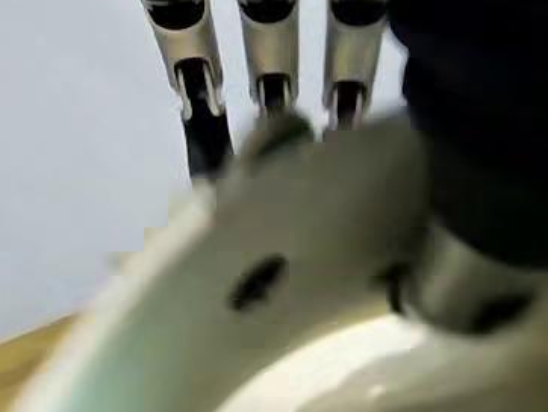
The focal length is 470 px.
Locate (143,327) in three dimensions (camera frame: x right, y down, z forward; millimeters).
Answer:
(-35, 33, 139)

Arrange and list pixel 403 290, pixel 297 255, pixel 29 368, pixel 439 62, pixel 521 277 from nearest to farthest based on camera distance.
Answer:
pixel 439 62 → pixel 521 277 → pixel 403 290 → pixel 297 255 → pixel 29 368

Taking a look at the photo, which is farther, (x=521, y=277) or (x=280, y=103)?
(x=280, y=103)

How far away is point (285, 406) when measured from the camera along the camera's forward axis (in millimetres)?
173

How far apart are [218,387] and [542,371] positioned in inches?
4.47

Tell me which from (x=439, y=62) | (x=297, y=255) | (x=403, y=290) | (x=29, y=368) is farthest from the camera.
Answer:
(x=29, y=368)

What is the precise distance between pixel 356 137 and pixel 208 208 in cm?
4.5

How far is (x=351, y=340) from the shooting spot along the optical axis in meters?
0.176

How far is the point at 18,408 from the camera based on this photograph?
19.6cm

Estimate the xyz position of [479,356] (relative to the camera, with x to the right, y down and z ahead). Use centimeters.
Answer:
(7.3, 5.4, 16.1)

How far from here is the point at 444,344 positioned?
164 millimetres

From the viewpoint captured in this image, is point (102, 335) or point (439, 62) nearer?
point (439, 62)

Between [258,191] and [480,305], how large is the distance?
6.4 centimetres

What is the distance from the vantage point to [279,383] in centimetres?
17.7

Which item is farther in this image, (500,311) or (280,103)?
(280,103)

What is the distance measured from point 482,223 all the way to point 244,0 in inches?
3.61

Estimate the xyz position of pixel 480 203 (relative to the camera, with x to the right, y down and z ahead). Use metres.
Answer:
(0.037, 0.000, 0.080)

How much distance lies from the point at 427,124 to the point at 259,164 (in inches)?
2.35

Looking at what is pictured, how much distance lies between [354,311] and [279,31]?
102mm

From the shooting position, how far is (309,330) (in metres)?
0.178

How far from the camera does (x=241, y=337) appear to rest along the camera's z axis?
16.6cm

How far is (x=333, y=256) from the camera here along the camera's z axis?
0.517 ft

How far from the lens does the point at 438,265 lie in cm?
10.2
